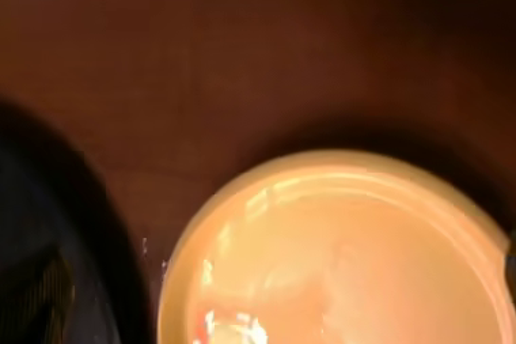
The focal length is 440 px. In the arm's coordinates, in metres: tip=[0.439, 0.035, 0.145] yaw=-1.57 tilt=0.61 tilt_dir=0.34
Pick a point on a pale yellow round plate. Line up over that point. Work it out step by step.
Pale yellow round plate: at (338, 257)
Spot straight below the gripper: (338, 215)
Gap right in the image: about 0.000 m
Gap up in the image: about -0.022 m
Image right, in the arm's axes = (cos(yaw), sin(yaw)) = (cos(-1.57), sin(-1.57)) = (0.001, -1.000)
Image up, in the arm's axes = (-sin(yaw), cos(yaw)) = (1.000, 0.001)
Move = gap right * image right + gap up * image up = 0.000 * (0.001, -1.000) + (-0.022) * (1.000, 0.001) = (-0.022, 0.000) m
Goal = tip + move = (0.439, 0.035) + (-0.022, 0.000) = (0.417, 0.035) m
Distance to move = sqrt((-0.022)^2 + 0.000^2) = 0.022 m
Lined up before moving (within 0.02 m)? 0.022 >= 0.02, so no
